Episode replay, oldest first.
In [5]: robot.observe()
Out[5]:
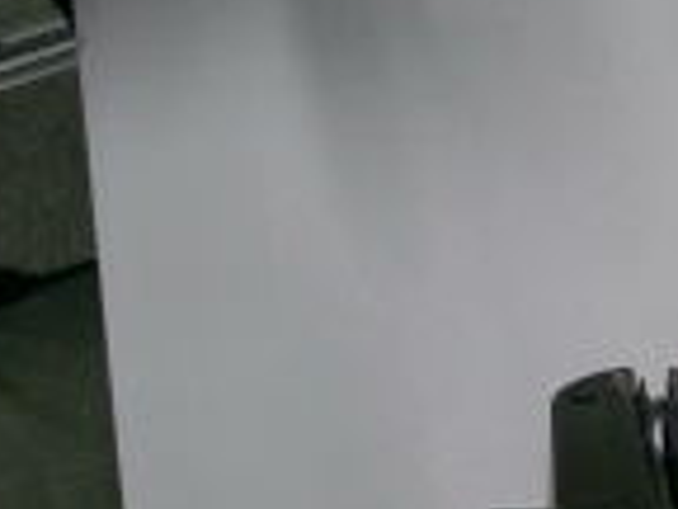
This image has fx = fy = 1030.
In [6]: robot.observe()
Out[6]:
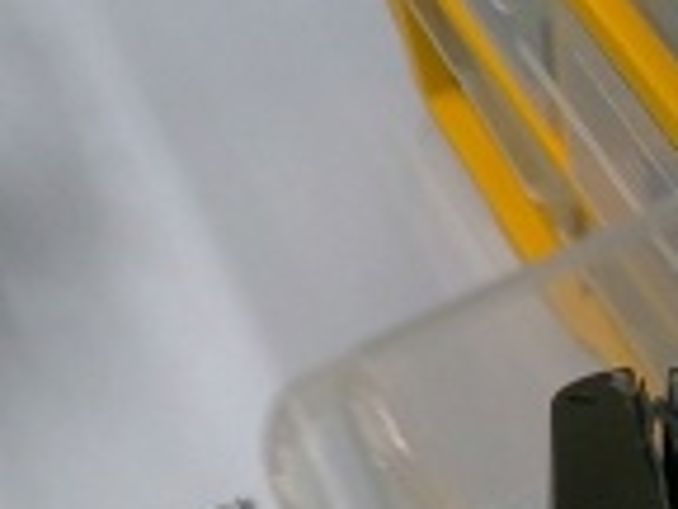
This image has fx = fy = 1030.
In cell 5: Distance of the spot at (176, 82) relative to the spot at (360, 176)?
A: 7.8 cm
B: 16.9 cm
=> A
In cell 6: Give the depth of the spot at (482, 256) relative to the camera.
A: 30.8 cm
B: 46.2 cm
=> B
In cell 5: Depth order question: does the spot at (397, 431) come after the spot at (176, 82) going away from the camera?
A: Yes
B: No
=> B
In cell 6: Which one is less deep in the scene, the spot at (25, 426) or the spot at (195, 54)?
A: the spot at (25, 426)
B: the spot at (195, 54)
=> A
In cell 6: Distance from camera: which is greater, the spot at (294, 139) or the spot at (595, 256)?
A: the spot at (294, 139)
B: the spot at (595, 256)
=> A
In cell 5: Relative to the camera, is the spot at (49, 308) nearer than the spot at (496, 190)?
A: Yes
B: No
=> B
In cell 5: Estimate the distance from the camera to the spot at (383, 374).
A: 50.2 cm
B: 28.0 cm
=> B
